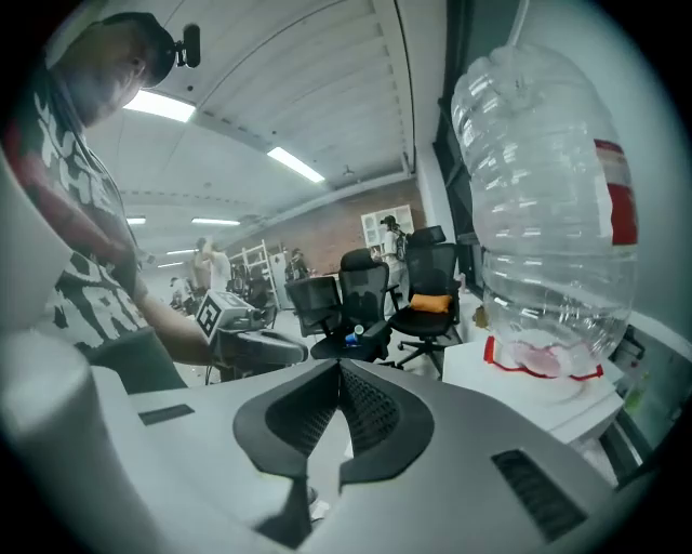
does the brick back wall seen at 346,233 exceed 8 meters in distance from the camera
=> Nope
distance camera the surface at 274,245
=> The photo places the surface at 274,245 at a depth of 4.41 meters.
Say how far the brick back wall seen at 346,233 is from the surface at 458,198.
=> A straight line from the brick back wall seen at 346,233 to the surface at 458,198 would be 2.36 meters long.
Tell which is farther away: the surface at 262,176 or the surface at 458,198.
=> As for the surface at 262,176 and the surface at 458,198, the farther away is the surface at 262,176.
Checking: how far is the surface at 446,281 from my camera right now?
=> Relative to the camera, the surface at 446,281 sits at a depth of 1.31 meters.
